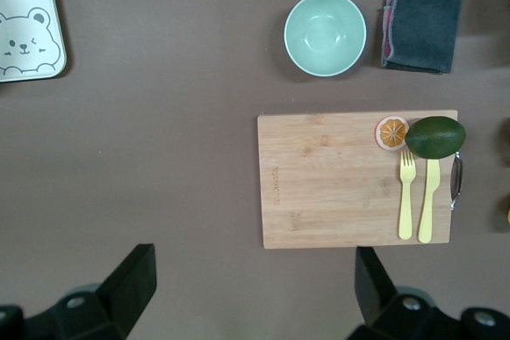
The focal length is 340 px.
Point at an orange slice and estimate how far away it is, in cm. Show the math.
Location: (391, 129)
Edge pixels: (392, 116), (392, 150)
Apparent size = 150 - 116 = 34 px
Physical size: about 5.7 cm
Depth = focal length * physical size / apparent size = 340 * 5.7 / 34 = 57.0 cm
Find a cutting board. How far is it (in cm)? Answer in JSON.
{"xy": [330, 185], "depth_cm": 58.1}
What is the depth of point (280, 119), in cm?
56.3
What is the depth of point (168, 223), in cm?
61.1
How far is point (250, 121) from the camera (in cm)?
57.7
